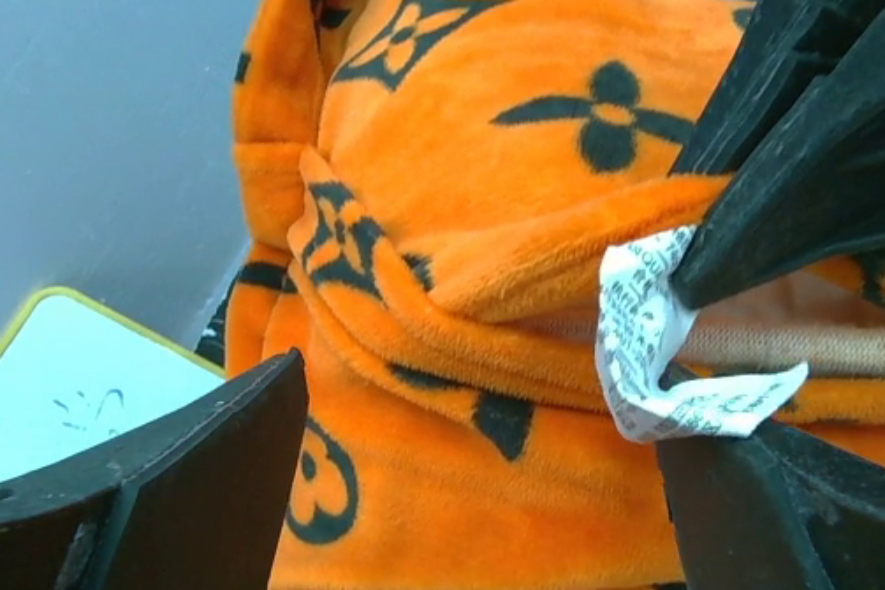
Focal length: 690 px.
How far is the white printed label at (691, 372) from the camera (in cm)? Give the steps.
Physical size ≈ 3.6 cm
Edge pixels: (602, 264), (744, 436)
Size in pixels = √((744 - 602)² + (436 - 264)²) = 223 px
Distance = focal length × physical size / size in pixels = 690 × 3.6 / 223 = 11.1 cm
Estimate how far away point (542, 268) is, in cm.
14.7
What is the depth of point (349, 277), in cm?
20.4
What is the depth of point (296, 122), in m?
0.28
